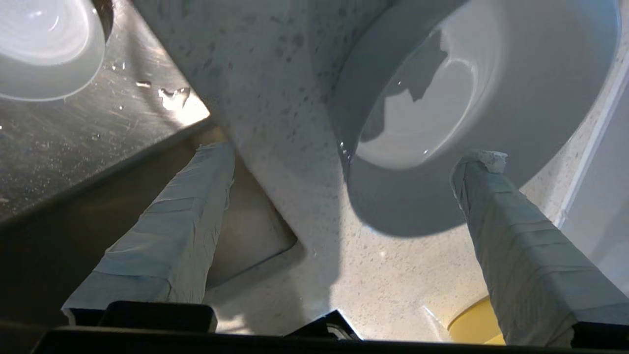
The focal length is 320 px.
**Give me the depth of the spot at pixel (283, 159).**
I'd estimate 0.169 m.

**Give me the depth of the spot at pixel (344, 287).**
I'd estimate 0.275 m.

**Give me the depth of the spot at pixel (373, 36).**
I'd estimate 0.135 m.

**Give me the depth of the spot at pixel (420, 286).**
I'd estimate 0.332 m.

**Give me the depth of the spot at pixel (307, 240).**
I'd estimate 0.218 m.

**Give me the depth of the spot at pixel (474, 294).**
I'd estimate 0.401 m.

